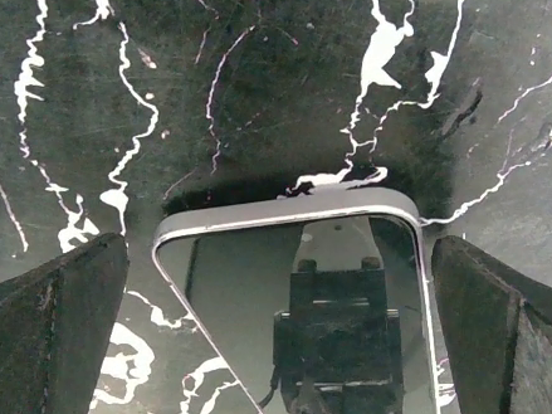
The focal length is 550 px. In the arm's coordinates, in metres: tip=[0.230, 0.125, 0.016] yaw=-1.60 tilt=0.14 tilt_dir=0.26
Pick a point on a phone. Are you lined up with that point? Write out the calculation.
Phone: at (299, 313)
Going straight down, the gripper lands at: (276, 245)
Error right in the picture ≈ 0.006 m
Error up in the picture ≈ -0.029 m
Picture right, in the arm's axes = (cos(yaw), sin(yaw)) = (cos(-1.60), sin(-1.60)) = (-0.029, -1.000)
Picture up, in the arm's axes = (-sin(yaw), cos(yaw)) = (1.000, -0.029)
Move = error right × picture right + error up × picture up = 0.006 × (-0.029, -1.000) + (-0.029) × (1.000, -0.029) = (-0.029, -0.005) m
Goal = tip + move = (0.230, 0.125) + (-0.029, -0.005) = (0.201, 0.120) m
Distance to move = √((-0.029)² + (-0.005)²) = 0.029 m
Lined up (within 0.02 m)? 0.029 ≥ 0.02, so no
